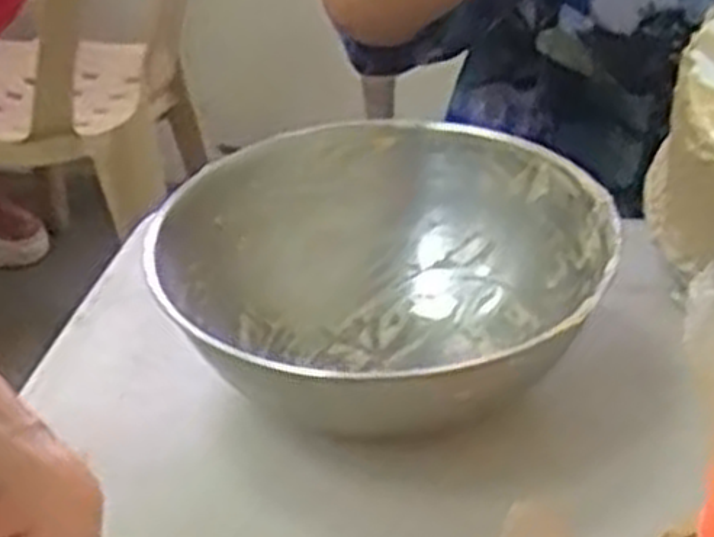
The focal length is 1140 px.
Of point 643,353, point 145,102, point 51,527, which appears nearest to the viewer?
point 51,527

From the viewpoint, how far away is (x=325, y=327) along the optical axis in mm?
713

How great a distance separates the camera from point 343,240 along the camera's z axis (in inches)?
29.36

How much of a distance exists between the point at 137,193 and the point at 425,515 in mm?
1522

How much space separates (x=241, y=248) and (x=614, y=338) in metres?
0.236

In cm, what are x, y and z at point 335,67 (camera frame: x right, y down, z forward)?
(-4.8, -47.8, 275.2)

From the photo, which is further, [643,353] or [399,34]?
[399,34]

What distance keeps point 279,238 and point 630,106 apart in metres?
0.471

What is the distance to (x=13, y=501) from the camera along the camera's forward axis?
0.252 meters

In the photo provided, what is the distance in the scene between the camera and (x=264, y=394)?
569 millimetres

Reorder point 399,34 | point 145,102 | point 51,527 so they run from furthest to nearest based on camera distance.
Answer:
point 145,102, point 399,34, point 51,527

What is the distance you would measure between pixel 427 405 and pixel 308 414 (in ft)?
0.202

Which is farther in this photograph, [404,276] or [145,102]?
[145,102]

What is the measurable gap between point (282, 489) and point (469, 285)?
0.188m

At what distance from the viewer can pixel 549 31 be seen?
106.4 cm

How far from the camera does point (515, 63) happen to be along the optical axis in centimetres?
107.8

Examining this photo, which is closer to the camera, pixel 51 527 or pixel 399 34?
pixel 51 527

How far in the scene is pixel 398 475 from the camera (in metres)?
0.594

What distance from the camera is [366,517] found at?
1.885 ft

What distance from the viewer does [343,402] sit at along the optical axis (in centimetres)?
53.8

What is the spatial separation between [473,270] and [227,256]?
15.2cm

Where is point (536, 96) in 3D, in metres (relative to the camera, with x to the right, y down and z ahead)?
(0.168, -0.161, 1.063)

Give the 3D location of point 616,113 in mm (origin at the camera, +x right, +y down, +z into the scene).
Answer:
(241, -144, 1052)
